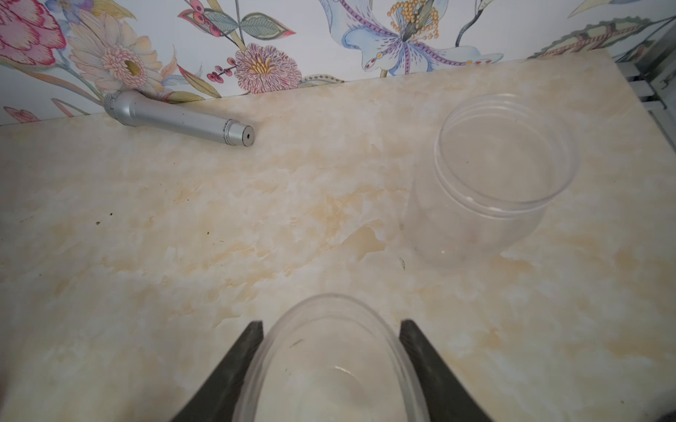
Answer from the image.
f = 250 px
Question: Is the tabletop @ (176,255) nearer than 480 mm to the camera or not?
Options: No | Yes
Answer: Yes

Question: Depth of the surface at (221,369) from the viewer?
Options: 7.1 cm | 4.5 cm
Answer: 7.1 cm

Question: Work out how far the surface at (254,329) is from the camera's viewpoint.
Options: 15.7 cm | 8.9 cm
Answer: 8.9 cm

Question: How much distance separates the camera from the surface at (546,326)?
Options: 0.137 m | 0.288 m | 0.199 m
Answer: 0.199 m

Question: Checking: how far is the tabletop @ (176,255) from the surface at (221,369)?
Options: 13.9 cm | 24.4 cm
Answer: 24.4 cm

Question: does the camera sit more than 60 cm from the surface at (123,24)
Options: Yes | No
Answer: No

